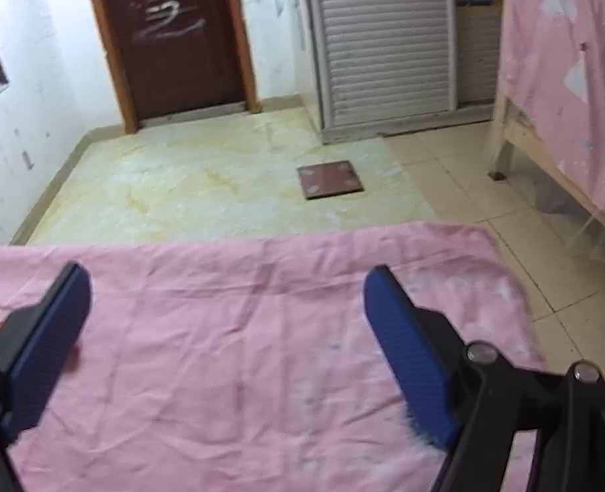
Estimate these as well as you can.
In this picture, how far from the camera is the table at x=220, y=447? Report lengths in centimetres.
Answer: 20.1 cm
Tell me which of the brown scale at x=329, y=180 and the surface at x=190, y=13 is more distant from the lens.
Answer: The surface at x=190, y=13
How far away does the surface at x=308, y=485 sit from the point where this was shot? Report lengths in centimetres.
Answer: 18.2 cm
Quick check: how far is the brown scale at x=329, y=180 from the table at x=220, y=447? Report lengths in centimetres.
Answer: 167.8 cm
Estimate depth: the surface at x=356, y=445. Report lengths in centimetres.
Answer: 19.6 cm
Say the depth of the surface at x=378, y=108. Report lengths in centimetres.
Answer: 202.0 cm
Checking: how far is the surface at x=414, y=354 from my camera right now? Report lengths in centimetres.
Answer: 9.2 cm
